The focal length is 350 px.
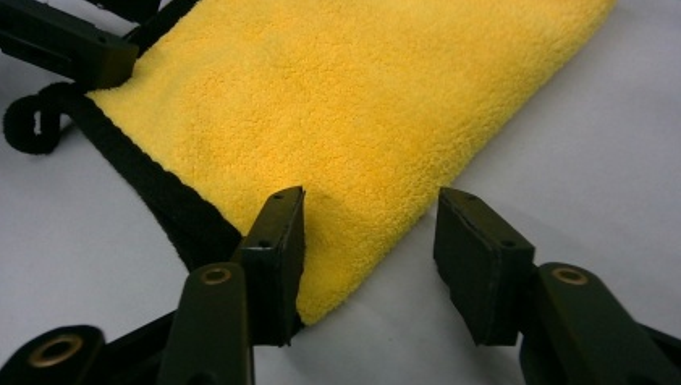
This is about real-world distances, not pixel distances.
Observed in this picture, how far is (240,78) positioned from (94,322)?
0.102 metres

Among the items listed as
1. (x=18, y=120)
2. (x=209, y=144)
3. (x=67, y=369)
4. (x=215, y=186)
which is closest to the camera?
(x=67, y=369)

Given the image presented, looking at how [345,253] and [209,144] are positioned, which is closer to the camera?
[345,253]

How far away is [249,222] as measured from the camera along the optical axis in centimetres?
9.6

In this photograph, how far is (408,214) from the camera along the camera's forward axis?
9.2cm

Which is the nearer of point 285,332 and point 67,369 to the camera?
point 67,369

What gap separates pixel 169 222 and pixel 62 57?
87 mm

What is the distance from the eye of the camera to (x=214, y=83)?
0.138 meters

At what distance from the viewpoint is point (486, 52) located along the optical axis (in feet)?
0.383

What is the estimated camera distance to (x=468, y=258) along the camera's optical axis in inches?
2.96

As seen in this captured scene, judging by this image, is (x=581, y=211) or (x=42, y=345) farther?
(x=581, y=211)

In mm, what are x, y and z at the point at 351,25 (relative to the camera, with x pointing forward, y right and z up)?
(123, 4, 59)

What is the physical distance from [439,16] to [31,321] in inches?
7.11

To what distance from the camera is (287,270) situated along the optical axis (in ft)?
0.239

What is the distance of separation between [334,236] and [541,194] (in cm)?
7.3

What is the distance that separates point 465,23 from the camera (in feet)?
0.411

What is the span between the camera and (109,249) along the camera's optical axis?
0.434 ft

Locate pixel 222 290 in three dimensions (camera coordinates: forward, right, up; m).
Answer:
(0.062, -0.021, -0.017)

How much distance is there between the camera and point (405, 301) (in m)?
0.108

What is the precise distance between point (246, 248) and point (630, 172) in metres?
0.124

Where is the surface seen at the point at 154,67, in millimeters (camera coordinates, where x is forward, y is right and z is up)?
(152, -81, 55)

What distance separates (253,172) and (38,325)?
3.93 inches

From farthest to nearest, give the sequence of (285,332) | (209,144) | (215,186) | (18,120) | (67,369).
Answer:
(18,120), (209,144), (215,186), (285,332), (67,369)
